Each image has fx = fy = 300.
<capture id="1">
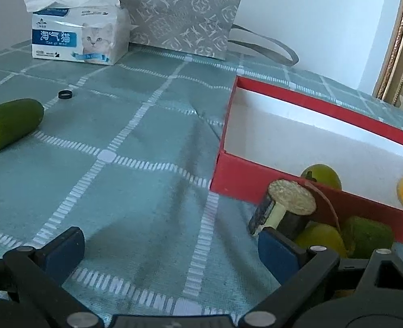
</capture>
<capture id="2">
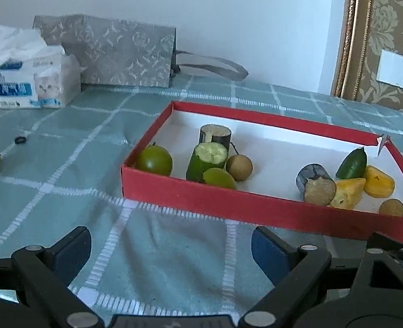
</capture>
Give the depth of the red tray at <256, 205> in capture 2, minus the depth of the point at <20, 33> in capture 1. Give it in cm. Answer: -56.3 cm
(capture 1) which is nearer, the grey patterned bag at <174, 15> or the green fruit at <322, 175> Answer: the green fruit
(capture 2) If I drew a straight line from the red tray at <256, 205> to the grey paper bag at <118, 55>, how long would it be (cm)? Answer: 41.9 cm
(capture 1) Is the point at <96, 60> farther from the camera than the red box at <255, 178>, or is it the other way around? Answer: the point at <96, 60>
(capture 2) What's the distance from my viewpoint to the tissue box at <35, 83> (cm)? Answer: 41.2 cm
